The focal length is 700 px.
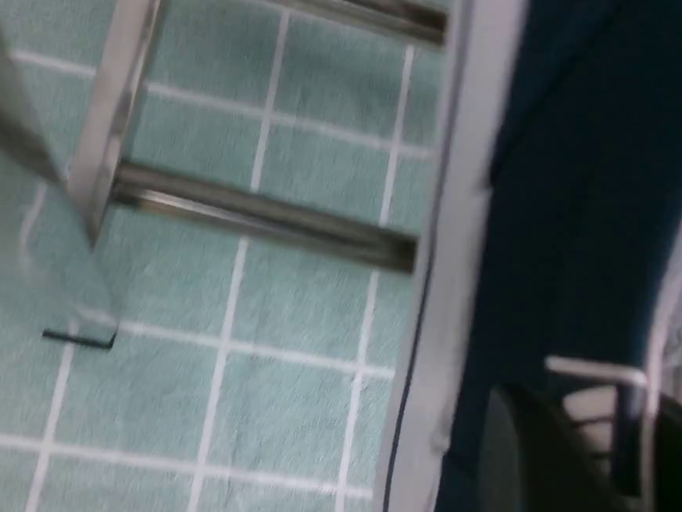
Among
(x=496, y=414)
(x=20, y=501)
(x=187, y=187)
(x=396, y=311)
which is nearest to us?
(x=496, y=414)

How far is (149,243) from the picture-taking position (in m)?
0.23

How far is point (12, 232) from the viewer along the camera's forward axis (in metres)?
0.22

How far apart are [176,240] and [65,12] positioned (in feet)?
0.28

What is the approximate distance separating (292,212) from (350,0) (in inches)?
4.75

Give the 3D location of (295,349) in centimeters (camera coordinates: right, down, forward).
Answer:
(-1.5, 3.2, 23.8)

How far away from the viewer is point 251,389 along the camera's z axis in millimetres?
232

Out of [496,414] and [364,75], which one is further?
[364,75]

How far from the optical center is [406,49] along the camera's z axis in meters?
0.27

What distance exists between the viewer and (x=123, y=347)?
0.732 feet

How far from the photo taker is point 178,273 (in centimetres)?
23.1

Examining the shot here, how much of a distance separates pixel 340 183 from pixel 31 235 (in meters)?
0.10

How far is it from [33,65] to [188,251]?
8.1cm

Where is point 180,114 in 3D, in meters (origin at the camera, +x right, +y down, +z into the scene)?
(-0.055, -0.049, 0.241)

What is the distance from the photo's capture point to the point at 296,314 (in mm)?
239

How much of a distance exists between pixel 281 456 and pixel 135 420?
0.05 m

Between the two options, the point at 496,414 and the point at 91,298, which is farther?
the point at 91,298

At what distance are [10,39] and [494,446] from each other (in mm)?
207

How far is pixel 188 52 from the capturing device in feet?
0.81

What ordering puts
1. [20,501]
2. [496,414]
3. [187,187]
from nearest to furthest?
[496,414]
[187,187]
[20,501]

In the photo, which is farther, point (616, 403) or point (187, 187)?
point (187, 187)

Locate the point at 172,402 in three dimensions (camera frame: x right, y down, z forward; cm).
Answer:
(-5.4, 4.7, 22.4)

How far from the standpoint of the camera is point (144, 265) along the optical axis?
22.9cm
